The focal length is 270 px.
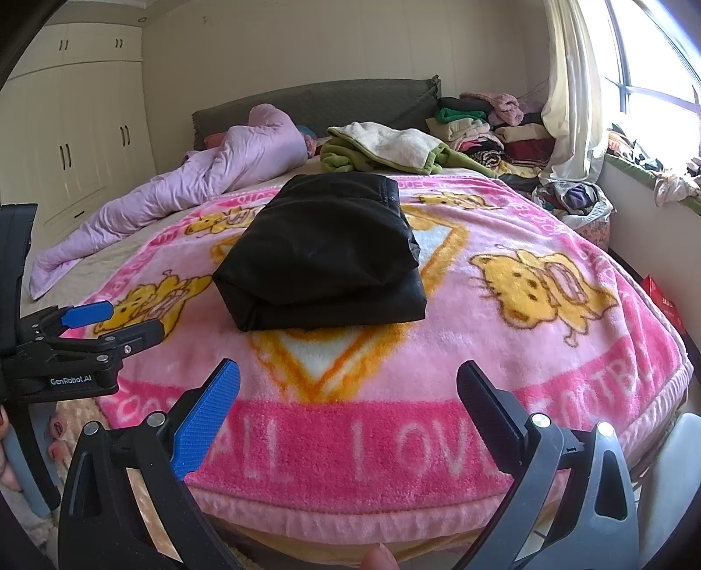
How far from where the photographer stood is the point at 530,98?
129.6cm

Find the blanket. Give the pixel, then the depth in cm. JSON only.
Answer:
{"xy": [437, 417], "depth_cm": 18.4}

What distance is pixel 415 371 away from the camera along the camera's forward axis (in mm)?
221

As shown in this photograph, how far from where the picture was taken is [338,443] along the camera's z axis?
0.580 ft

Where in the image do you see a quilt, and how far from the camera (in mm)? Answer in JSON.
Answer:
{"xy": [196, 183], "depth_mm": 891}

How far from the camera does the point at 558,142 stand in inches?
48.00

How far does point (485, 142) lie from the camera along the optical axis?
4.573ft

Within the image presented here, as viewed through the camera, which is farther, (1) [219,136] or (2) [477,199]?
(1) [219,136]

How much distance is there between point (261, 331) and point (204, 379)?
0.270 feet

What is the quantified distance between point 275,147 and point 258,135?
10.5 centimetres

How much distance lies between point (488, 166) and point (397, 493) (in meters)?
1.767

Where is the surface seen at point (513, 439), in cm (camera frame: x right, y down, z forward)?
(4.9, 4.5, 5.9)

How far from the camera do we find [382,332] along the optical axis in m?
0.265

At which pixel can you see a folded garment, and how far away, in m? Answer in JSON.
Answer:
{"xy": [322, 253], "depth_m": 0.244}

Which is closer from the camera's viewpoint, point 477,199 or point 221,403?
point 221,403

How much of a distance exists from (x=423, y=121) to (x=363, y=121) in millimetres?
479

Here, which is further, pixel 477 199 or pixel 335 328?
pixel 477 199

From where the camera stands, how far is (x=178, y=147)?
2096 mm

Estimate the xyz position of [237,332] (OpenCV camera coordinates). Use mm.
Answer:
(-122, 49, 276)

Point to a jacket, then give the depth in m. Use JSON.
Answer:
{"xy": [386, 149], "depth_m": 0.985}

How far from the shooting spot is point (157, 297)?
1.159 feet
